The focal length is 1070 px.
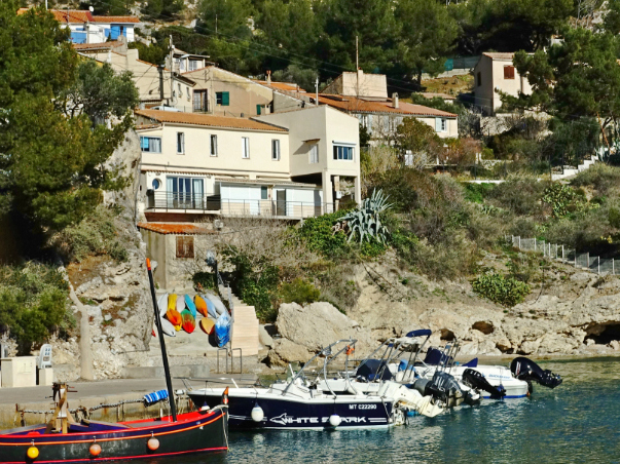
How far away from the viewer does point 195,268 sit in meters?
50.8

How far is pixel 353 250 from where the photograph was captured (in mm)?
54965

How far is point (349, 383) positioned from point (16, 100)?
18.0 m

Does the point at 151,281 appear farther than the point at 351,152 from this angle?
No

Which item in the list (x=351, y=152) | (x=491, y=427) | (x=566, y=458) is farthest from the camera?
(x=351, y=152)

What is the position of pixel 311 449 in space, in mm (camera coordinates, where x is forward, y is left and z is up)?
(29917, -33, -6049)

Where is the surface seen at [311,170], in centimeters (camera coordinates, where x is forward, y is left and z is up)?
(6006, -7, 342)

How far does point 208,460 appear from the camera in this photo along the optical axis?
27753 millimetres

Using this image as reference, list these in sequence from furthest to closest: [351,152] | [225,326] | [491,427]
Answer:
[351,152]
[225,326]
[491,427]

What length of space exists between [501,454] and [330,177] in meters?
33.6

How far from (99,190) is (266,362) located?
9981 millimetres

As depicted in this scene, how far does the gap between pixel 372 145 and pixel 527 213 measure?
1047 cm

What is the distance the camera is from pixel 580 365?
4649 centimetres

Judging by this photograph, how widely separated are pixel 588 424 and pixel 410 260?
82.9 feet

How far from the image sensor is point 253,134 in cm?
5959

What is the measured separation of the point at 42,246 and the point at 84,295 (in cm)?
304

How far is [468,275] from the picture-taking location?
5689cm

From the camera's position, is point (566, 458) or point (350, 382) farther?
point (350, 382)

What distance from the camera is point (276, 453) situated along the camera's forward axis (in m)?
29.3

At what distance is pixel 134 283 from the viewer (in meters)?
43.2

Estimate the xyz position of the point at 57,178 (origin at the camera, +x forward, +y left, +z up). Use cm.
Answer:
(4029, 933, 200)

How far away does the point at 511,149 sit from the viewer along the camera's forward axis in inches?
3011

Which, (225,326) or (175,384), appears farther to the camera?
(225,326)
